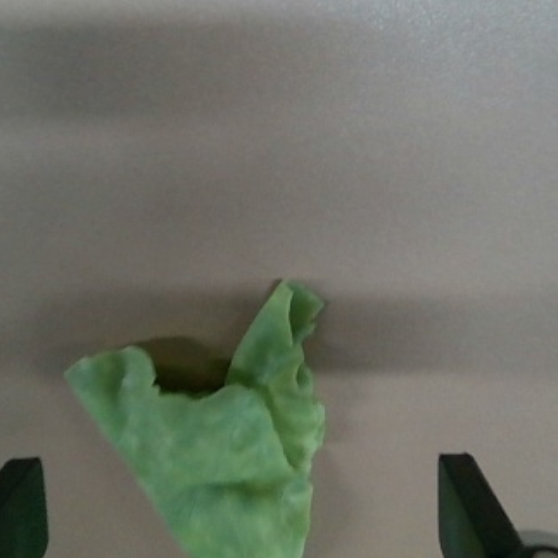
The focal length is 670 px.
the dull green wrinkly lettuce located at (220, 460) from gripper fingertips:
6.7cm
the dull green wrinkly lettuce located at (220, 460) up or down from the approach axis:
down
